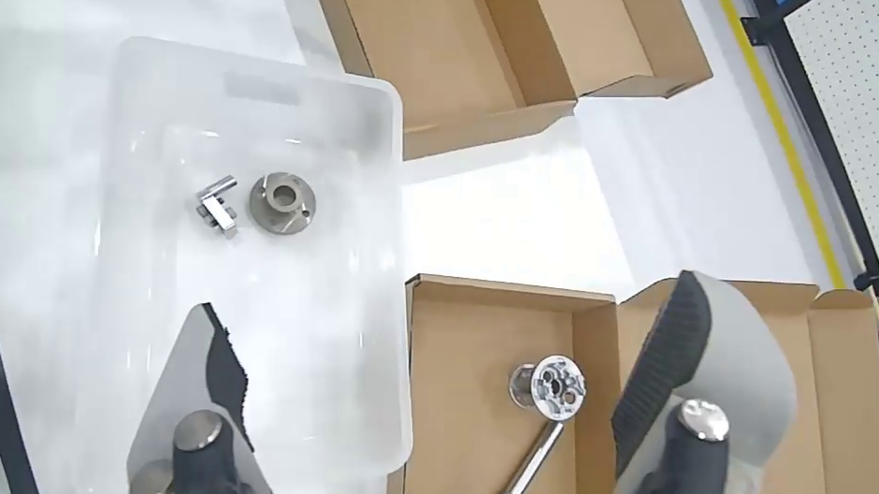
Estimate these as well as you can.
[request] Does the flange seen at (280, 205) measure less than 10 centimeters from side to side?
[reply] yes
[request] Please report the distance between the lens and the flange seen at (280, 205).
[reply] roughly 39.1 centimeters
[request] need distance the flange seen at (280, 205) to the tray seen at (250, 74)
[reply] roughly 11.0 centimeters
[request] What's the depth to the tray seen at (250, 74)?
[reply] roughly 33.7 centimeters
